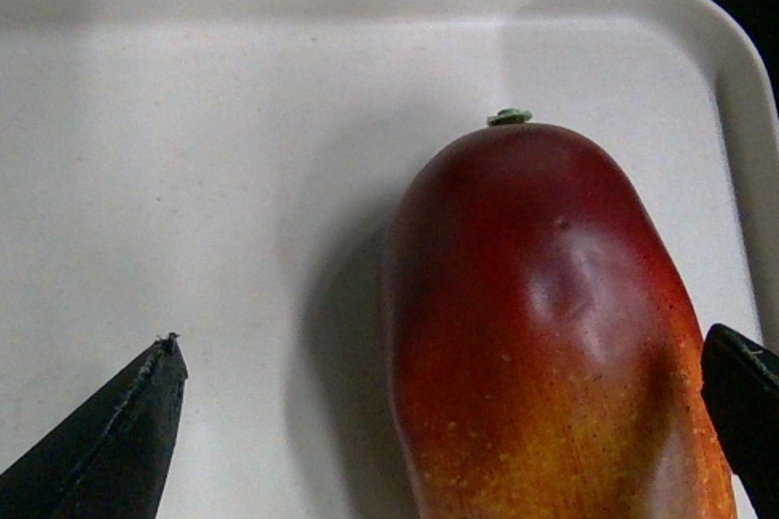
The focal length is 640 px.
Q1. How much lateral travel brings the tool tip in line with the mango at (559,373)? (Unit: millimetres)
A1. 20 millimetres right

